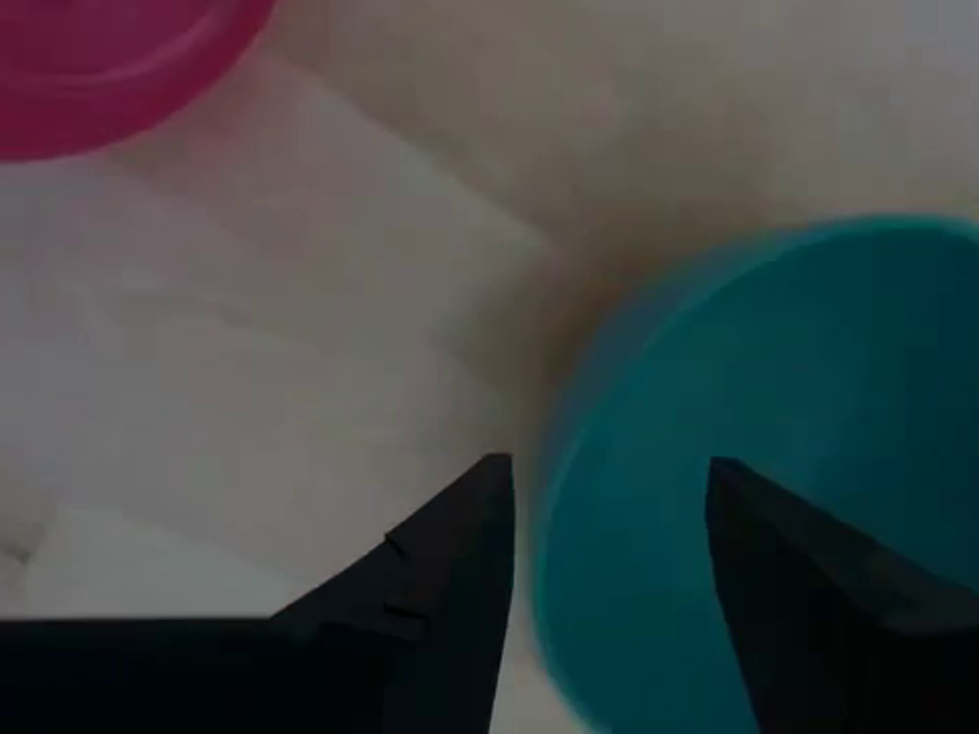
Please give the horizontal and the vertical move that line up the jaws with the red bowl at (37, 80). left by 12.5cm; up by 6.5cm
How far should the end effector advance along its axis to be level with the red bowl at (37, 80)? 6.3cm
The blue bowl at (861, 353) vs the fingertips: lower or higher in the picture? higher
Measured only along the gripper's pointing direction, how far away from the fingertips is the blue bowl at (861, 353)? 11.2cm
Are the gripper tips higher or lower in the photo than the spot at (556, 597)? higher
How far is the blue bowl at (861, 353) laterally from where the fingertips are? right by 9.2cm
